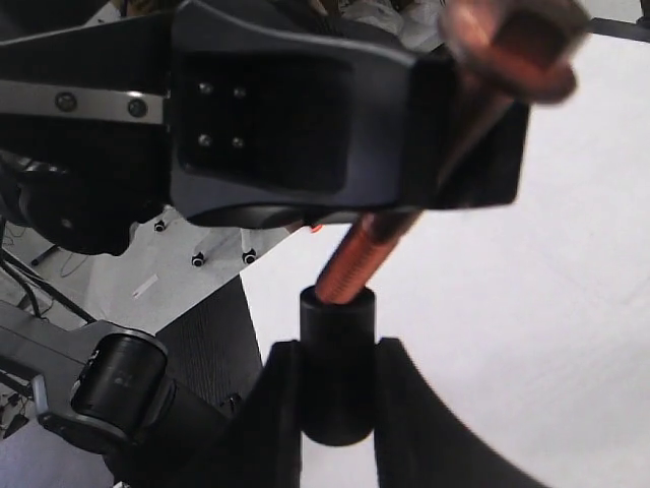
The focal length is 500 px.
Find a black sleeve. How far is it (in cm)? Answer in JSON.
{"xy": [337, 325], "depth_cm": 10.5}
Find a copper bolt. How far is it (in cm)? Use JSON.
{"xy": [369, 254], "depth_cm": 9.7}
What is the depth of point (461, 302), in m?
0.489
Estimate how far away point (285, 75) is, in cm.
9.5
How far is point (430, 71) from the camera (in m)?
0.080
